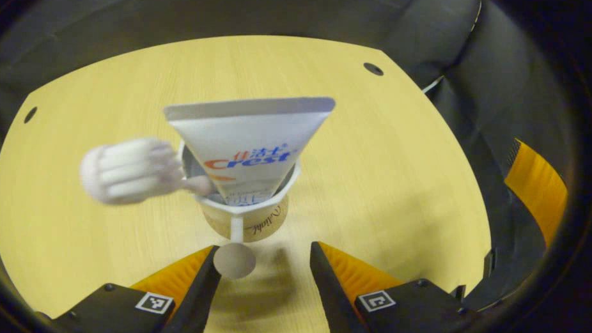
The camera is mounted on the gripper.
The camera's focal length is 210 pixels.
(1) distance camera the spot at (191, 240)
(in mm)
Solution: approx. 187 millimetres
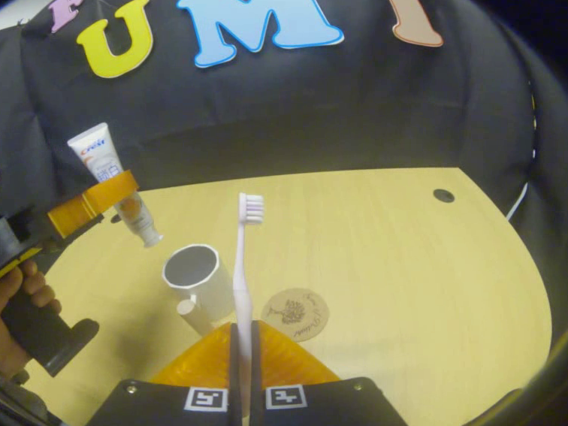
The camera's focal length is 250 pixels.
(2) distance camera the spot at (95, 374)
(in mm)
Solution: approx. 201 millimetres
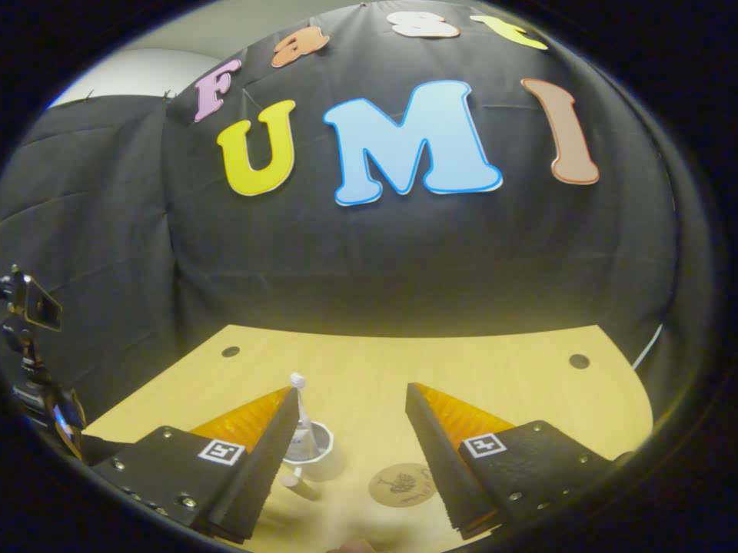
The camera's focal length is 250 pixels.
(3) distance camera the spot at (473, 415)
(in mm)
Solution: approx. 95 millimetres
